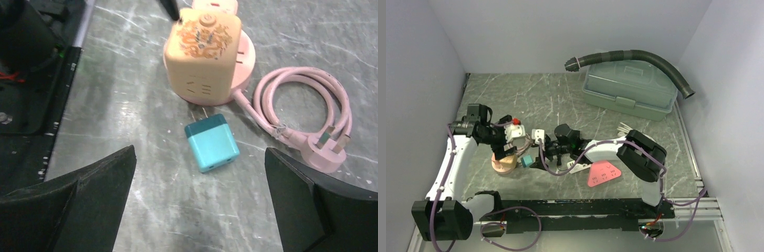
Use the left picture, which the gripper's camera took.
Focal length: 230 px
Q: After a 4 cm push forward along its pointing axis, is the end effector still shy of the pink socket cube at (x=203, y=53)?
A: Yes
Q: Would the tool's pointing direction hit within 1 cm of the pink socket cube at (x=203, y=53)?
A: No
